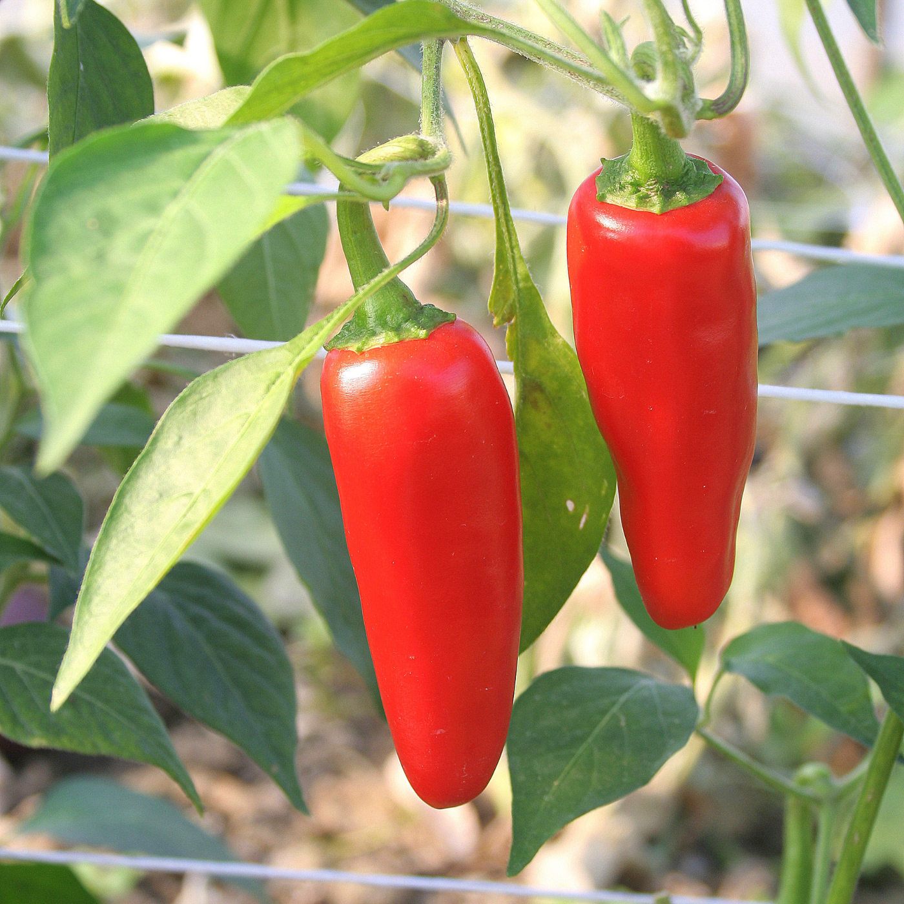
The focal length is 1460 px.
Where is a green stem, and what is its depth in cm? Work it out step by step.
Position in the image: (759, 768)
Edge pixels: (696, 730), (820, 802)
Span in pixels = √((820 − 696)² + (802 − 730)²) = 143 px
Real span ≈ 2.9 cm
Distance from the camera = focal length × real span / span in pixels = 1460 × 2.9 / 143 = 29.6 cm
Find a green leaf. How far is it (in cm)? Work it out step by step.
Position in the image: (546, 412)
Edge pixels: (465, 42), (564, 602)
Span in pixels = √((564 − 465)² + (602 − 42)²) = 569 px
Real span ≈ 8.9 cm
Distance from the camera = focal length × real span / span in pixels = 1460 × 8.9 / 569 = 22.8 cm
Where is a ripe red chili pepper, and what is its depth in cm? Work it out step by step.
Position in the image: (671, 381)
Edge pixels: (635, 128), (689, 623)
Span in pixels = √((689 − 635)² + (623 − 128)²) = 498 px
Real span ≈ 7.4 cm
Distance from the camera = focal length × real span / span in pixels = 1460 × 7.4 / 498 = 21.7 cm
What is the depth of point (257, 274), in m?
0.315
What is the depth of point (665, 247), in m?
0.206
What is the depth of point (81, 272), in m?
0.152
